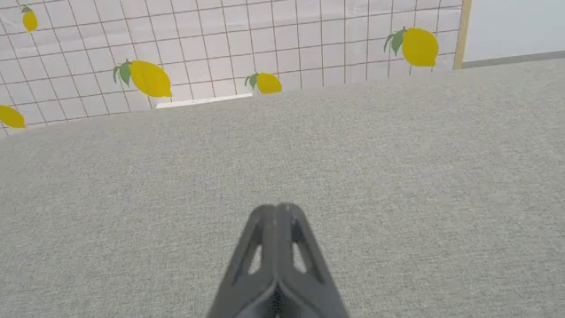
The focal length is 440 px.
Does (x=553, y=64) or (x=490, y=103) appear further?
(x=553, y=64)

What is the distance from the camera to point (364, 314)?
21.2 centimetres

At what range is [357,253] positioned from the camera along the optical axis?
243mm

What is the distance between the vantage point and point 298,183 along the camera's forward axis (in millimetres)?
303

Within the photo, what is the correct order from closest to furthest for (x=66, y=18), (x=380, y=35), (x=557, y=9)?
(x=66, y=18) < (x=380, y=35) < (x=557, y=9)

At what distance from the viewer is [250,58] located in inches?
36.59

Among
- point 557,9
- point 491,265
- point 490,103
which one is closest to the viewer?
point 491,265

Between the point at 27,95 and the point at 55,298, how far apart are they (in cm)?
82.8

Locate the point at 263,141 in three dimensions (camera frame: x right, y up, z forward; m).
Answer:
(-0.016, 0.014, 0.357)

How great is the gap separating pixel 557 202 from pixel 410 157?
0.095m

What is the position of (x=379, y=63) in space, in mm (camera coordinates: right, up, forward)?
(209, 208, 968)

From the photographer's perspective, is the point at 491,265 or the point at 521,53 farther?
the point at 521,53

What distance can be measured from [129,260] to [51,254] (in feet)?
0.195

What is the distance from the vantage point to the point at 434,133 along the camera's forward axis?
1.131 ft

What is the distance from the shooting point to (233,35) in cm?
90.1

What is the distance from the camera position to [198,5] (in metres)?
0.860

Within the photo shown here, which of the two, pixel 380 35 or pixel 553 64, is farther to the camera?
pixel 380 35

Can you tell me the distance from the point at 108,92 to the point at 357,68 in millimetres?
546

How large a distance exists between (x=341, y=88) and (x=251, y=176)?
0.180 metres

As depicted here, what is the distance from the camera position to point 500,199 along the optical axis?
27.2 centimetres

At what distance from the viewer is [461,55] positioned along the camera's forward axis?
3.228ft

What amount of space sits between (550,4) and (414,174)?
107.7cm

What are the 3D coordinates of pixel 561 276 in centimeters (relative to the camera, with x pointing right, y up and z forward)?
(14.3, -6.0, 22.2)
